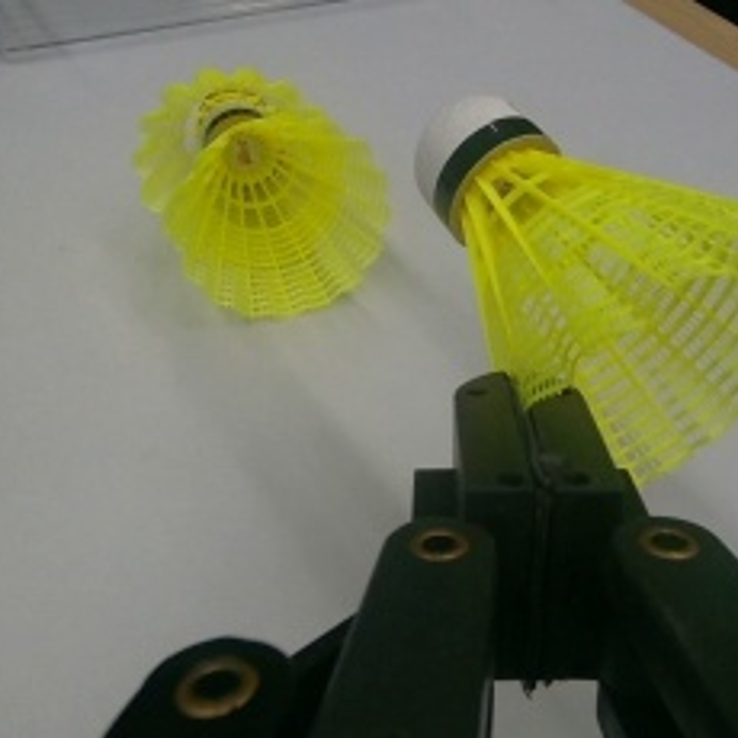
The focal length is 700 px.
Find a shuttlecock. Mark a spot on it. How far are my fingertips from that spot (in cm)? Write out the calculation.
Where the fingertips would meet: pixel (509, 425), depth ≈ 11.2 cm
Shuttlecock: pixel (264, 184), depth ≈ 24.7 cm
Forward = object depth − fingertip depth = 24.7 − 11.2 = 13.5 cm
Right of the fingertips ≈ -7.6 cm
Down from the fingertips ≈ -7.7 cm
Distance = √(forward² + right² + down²) = √(13.5² + (-7.6)² + (-7.7)²) = 17.3 cm
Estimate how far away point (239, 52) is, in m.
0.33
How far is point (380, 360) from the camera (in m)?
0.22
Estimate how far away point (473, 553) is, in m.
0.07
